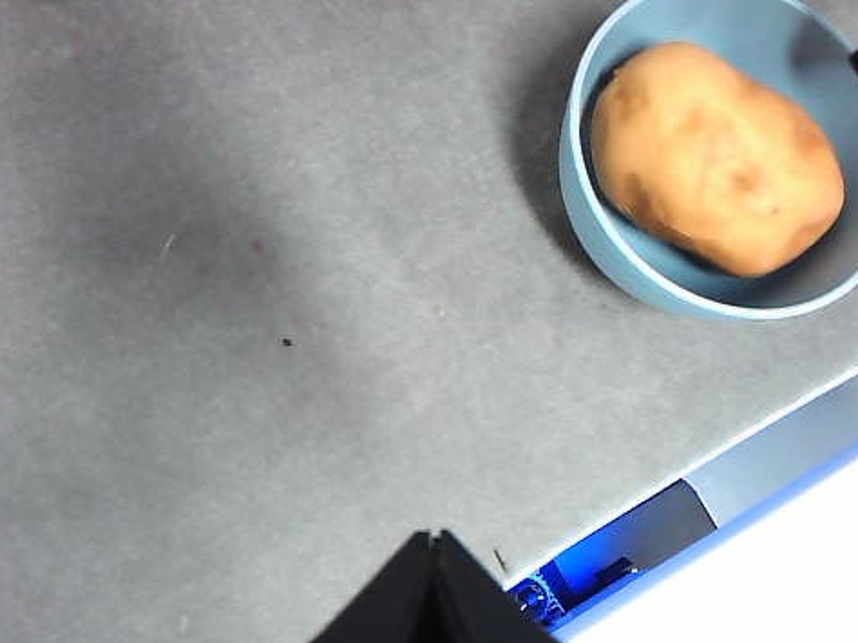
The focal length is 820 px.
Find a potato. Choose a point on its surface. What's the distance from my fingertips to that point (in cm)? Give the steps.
Where the fingertips would meet: pixel (438, 589), depth ≈ 12.3 cm
Potato: pixel (710, 156), depth ≈ 26.2 cm
Forward = object depth - fingertip depth = 26.2 - 12.3 = 13.9 cm
Right of the fingertips ≈ 8.8 cm
Down from the fingertips ≈ -10.5 cm
Straight-line distance = √(forward² + right² + down²) = √(13.9² + 8.8² + (-10.5)²) = 19.5 cm
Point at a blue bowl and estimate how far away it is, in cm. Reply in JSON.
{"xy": [750, 24], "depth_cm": 28.9}
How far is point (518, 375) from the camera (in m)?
0.30
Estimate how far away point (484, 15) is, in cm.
32.2
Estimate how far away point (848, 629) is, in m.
0.32
